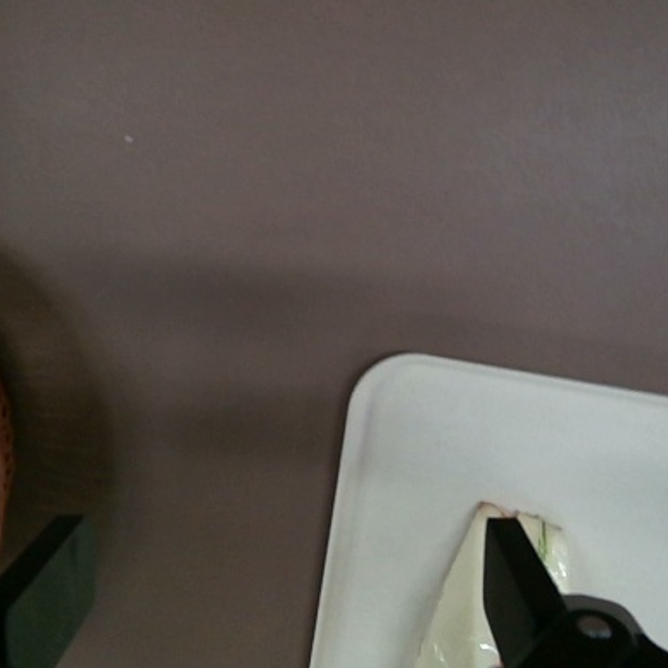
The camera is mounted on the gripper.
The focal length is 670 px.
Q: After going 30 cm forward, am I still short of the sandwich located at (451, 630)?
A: no
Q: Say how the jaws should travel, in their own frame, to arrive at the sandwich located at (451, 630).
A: right 7.2 cm, down 15.2 cm, forward 17.5 cm
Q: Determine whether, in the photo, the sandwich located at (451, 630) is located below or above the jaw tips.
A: below
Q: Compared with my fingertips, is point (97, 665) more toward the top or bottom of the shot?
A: bottom
